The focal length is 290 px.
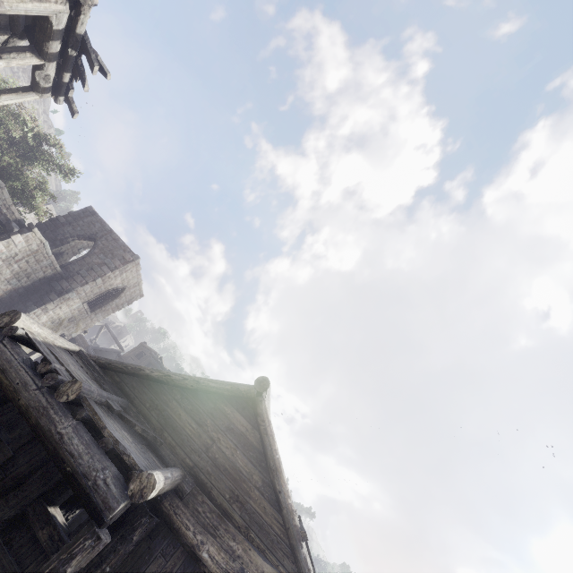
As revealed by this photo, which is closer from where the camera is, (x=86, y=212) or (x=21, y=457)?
(x=21, y=457)

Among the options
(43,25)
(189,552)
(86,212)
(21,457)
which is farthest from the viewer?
(86,212)

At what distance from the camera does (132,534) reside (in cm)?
565

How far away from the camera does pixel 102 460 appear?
4844 mm

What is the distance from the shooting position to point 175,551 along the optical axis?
5855mm

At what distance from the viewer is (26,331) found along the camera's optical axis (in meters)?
6.05

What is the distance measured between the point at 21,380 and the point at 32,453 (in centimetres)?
237

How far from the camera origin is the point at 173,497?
20.9 feet

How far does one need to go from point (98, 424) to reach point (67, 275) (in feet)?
59.3

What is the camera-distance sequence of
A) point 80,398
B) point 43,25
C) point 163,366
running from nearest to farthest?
point 80,398 < point 43,25 < point 163,366

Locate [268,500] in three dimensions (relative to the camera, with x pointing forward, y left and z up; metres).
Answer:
(6.66, 0.43, -4.98)

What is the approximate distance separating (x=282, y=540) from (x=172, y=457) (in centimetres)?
307

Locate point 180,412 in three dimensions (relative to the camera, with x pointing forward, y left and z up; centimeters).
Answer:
(751, 278, -330)

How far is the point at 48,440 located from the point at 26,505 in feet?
7.29

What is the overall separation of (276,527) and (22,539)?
493 cm

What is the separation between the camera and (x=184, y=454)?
23.0ft

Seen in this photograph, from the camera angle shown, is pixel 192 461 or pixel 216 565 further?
pixel 192 461

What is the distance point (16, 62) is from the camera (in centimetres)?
828

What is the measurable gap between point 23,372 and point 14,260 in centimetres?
1441

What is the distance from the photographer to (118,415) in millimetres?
6586

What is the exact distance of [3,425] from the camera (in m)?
6.77

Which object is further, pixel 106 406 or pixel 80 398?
pixel 106 406

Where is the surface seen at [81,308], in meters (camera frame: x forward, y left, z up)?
(20.77, 14.83, -1.59)
